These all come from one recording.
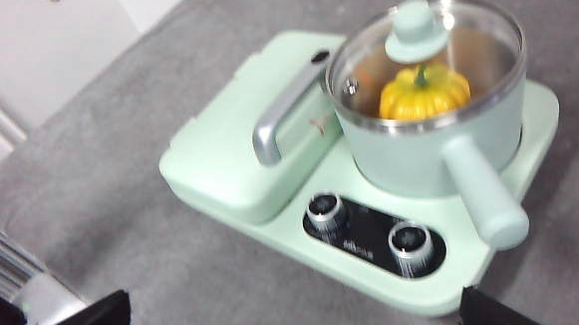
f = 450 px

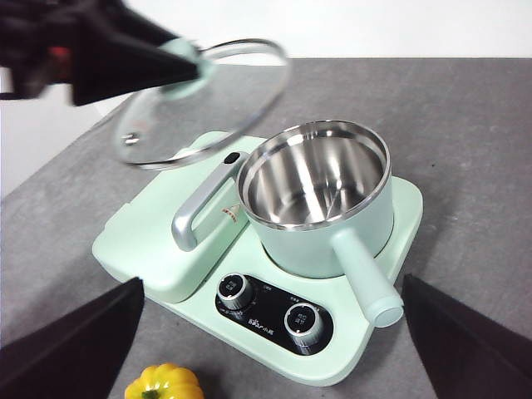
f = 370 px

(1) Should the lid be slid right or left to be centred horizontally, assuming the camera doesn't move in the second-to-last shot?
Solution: left
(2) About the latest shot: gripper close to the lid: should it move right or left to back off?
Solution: right
